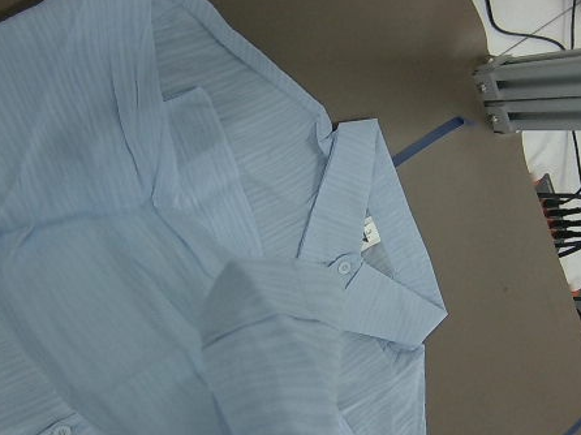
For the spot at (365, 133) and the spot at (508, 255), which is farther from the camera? the spot at (508, 255)
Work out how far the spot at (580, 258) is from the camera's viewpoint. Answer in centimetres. about 82.3 centimeters
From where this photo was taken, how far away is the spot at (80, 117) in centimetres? about 40.3 centimeters
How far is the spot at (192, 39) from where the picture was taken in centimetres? about 43.7 centimeters
